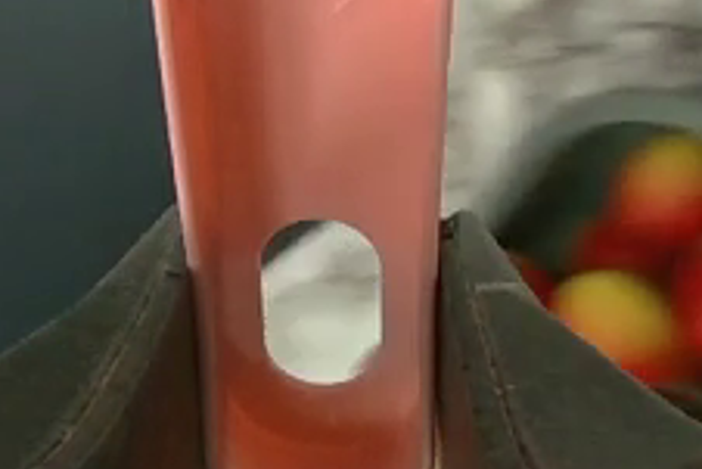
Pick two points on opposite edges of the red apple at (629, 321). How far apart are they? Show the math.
True size ≈ 4.7 cm
Endpoints: (570, 276), (691, 368)
Size in the image = √((691 − 570)² + (368 − 276)²) = 152 px
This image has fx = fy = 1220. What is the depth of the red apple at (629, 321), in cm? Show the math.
Distance = focal length × true size / size in the image = 1220 × 4.7 / 152 = 37.7 cm
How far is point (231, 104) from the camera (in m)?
0.116
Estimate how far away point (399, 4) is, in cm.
11.0
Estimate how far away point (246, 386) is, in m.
0.130
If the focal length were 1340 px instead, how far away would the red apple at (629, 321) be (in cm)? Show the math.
Distance = focal length × true size / size in the image = 1340 × 4.7 / 152 = 41.4 cm
